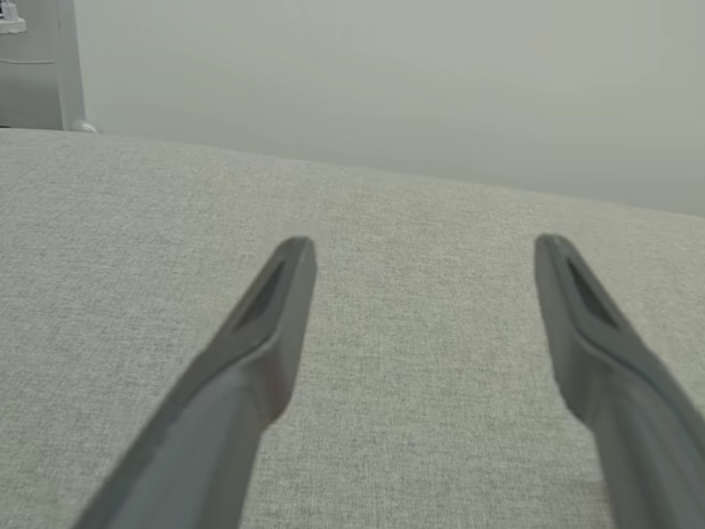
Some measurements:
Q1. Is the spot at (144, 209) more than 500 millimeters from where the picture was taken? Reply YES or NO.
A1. NO

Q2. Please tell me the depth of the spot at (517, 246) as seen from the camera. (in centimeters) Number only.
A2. 37.2

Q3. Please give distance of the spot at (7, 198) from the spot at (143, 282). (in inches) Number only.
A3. 5.1

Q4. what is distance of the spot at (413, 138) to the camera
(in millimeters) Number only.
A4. 684

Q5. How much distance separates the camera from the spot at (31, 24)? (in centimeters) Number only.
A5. 175.9

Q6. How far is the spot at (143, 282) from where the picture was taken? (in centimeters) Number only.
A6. 30.3

